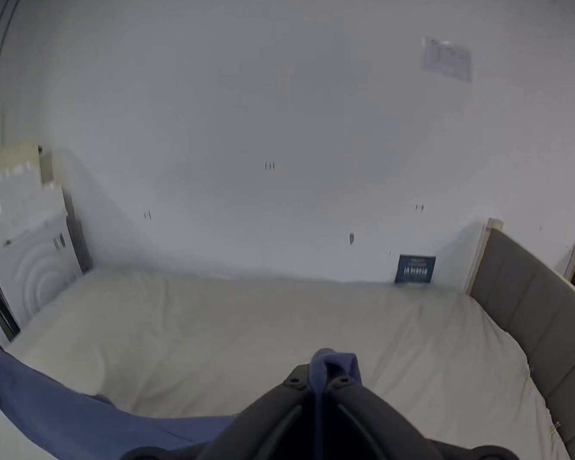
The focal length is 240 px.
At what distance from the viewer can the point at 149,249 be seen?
115.8 centimetres

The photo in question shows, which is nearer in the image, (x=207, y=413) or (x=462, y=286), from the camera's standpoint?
(x=207, y=413)

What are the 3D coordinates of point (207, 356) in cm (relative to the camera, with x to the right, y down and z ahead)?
(-24.1, 35.1, 61.7)

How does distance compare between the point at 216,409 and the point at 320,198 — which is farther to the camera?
the point at 320,198

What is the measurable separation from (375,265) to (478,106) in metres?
0.835

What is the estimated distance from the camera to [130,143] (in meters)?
1.005

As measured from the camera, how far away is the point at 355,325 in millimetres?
722

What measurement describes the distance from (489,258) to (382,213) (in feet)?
1.606

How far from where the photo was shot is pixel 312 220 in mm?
992

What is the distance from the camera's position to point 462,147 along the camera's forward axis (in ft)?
2.581

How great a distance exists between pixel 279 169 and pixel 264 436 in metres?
0.943

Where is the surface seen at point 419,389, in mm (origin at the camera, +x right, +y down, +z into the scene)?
(323, 391, 455)

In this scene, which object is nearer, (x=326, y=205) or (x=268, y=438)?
(x=268, y=438)

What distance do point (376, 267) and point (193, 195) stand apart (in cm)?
86.0

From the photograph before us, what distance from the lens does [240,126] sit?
91.7 centimetres

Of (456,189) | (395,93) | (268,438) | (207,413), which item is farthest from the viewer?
(456,189)

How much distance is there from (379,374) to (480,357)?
0.330 metres

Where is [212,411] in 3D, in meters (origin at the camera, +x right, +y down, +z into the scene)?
(-0.190, 0.411, 0.448)

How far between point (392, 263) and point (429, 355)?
490 millimetres

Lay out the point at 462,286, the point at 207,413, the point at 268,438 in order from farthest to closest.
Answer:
the point at 462,286 → the point at 207,413 → the point at 268,438

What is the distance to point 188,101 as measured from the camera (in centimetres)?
91.0

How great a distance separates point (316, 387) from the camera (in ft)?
0.275

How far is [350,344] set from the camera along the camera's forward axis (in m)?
0.640
